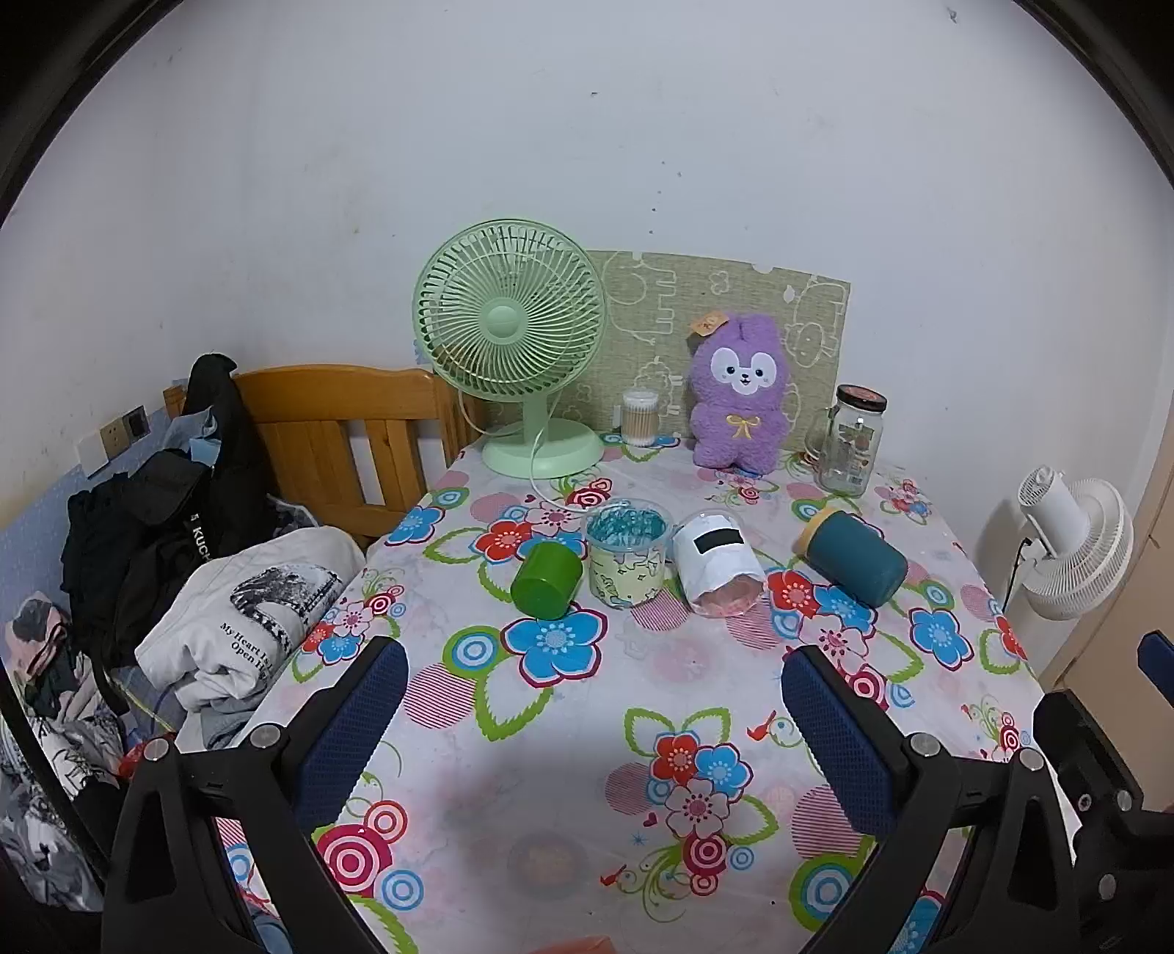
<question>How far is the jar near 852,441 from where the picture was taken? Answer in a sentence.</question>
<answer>The camera sees the jar near 852,441 at a depth of 51.4 cm.</answer>
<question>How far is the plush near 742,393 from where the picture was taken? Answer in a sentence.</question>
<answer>The camera sees the plush near 742,393 at a depth of 56.0 cm.</answer>
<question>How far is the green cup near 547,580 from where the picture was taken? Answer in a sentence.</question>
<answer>The camera sees the green cup near 547,580 at a depth of 35.5 cm.</answer>
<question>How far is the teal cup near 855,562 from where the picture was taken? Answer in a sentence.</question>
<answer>The camera sees the teal cup near 855,562 at a depth of 37.6 cm.</answer>
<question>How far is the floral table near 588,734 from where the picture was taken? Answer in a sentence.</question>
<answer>The camera sees the floral table near 588,734 at a depth of 28.4 cm.</answer>
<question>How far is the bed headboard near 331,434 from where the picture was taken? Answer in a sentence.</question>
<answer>The camera sees the bed headboard near 331,434 at a depth of 76.8 cm.</answer>
